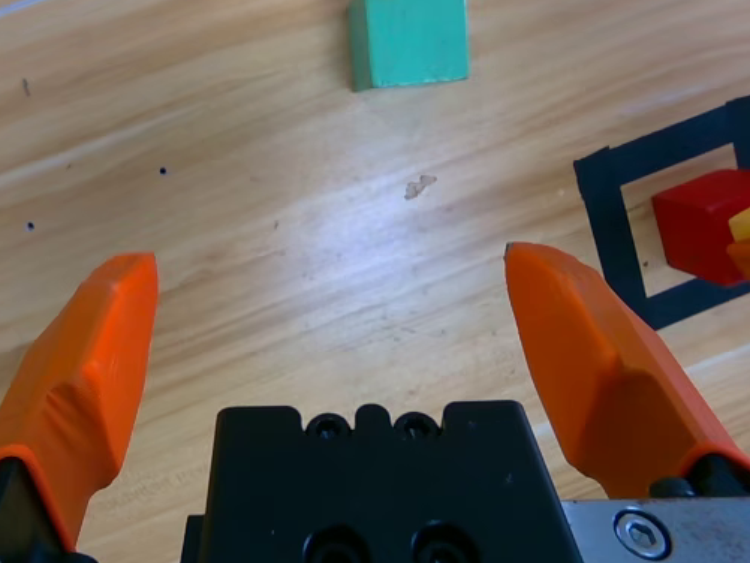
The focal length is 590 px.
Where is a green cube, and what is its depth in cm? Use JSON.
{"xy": [412, 33], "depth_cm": 23.3}
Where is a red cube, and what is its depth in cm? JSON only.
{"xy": [702, 220], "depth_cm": 26.6}
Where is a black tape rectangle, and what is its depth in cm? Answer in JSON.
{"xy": [607, 211], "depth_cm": 29.6}
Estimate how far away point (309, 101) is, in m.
0.274
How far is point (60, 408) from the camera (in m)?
0.091
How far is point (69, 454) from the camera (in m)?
0.091
